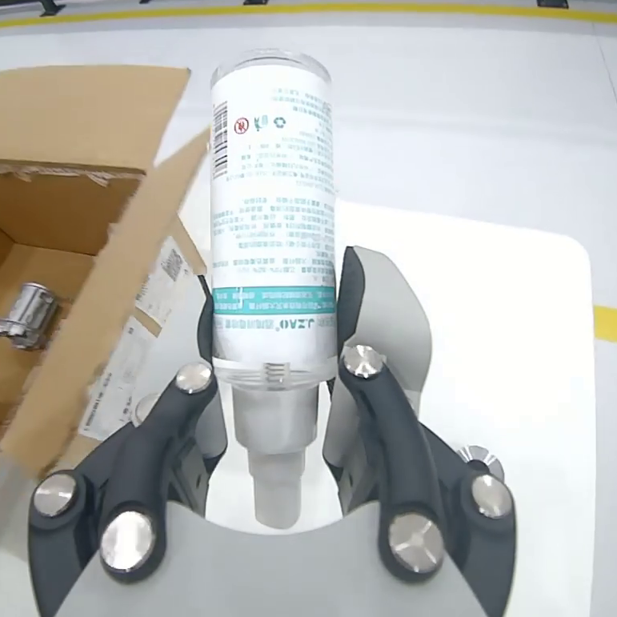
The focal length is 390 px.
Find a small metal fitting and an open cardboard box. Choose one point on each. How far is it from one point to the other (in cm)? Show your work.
Small metal fitting: pixel (25, 314), depth ≈ 40.9 cm
Open cardboard box: pixel (54, 119), depth ≈ 37.0 cm
Offset across the image ≈ 20.3 cm
Depth offset = 40.9 - 37.0 = 3.9 cm
Total distance = √(offset across the image² + depth offset²) = √(20.3² + 3.9²) = 20.7 cm
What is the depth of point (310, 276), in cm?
11.2
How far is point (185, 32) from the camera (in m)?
1.958
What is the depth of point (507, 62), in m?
1.582
